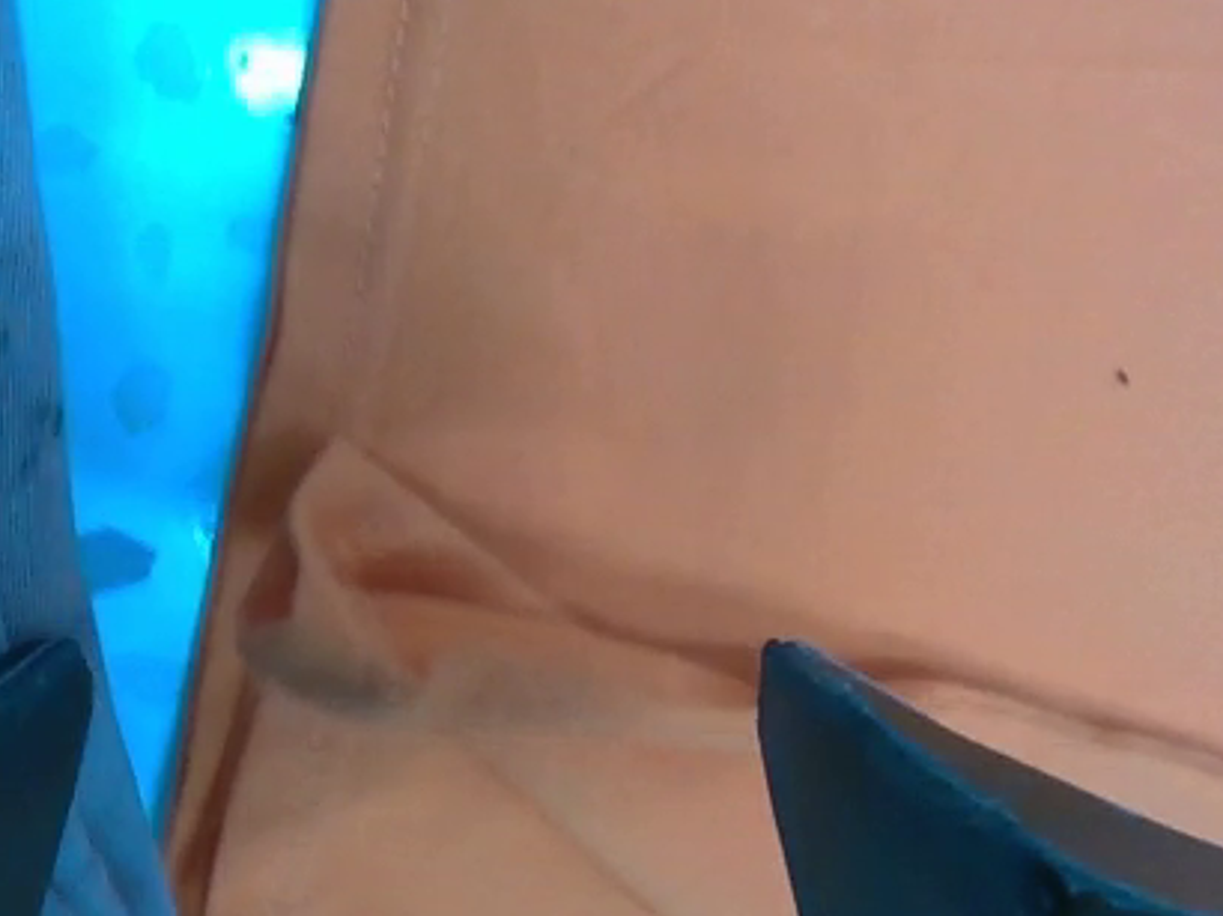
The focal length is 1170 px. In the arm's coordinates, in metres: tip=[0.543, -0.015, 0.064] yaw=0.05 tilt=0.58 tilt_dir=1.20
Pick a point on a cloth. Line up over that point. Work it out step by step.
Cloth: pixel (857, 201)
Spot straight below the gripper: (356, 534)
Error right in the picture ≈ 0.086 m
Error up in the picture ≈ 0.052 m
Picture right, in the arm's axes = (cos(yaw), sin(yaw)) = (cos(0.05), sin(0.05)) = (0.999, 0.050)
Picture up, in the arm's axes = (-sin(yaw), cos(yaw)) = (-0.050, 0.999)
Move = error right × picture right + error up × picture up = 0.086 × (0.999, 0.050) + 0.052 × (-0.050, 0.999) = (0.083, 0.056) m
New position = tip + move = (0.543, -0.015) + (0.083, 0.056) = (0.626, 0.041) m
Length of the move = √(0.083² + 0.056²) = 0.100 m
Already lined up (within 0.02 m)? 0.100 ≥ 0.02, so no
